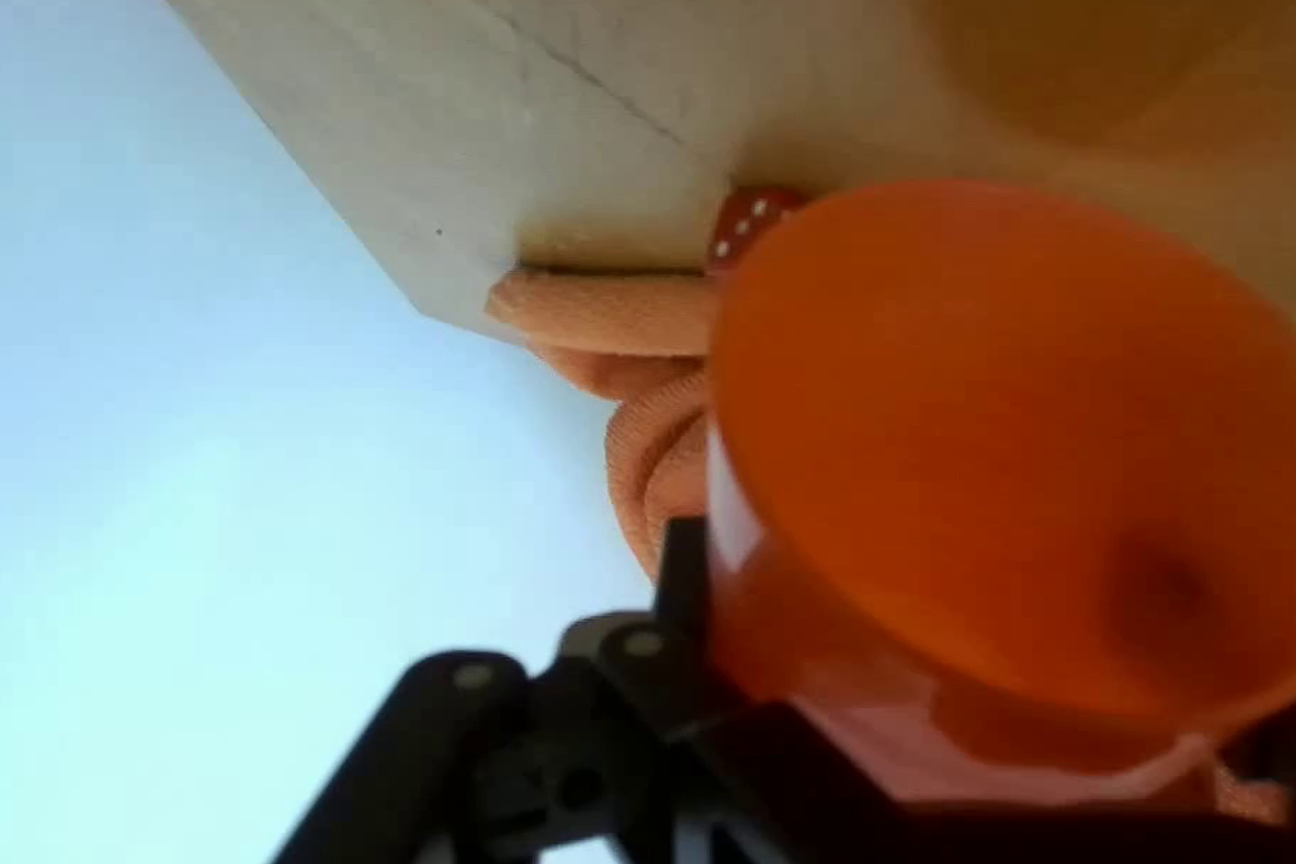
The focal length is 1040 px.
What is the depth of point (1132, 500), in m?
0.131
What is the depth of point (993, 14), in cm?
11.3
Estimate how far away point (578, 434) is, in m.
0.499
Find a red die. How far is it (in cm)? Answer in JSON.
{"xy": [755, 204], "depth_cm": 18.3}
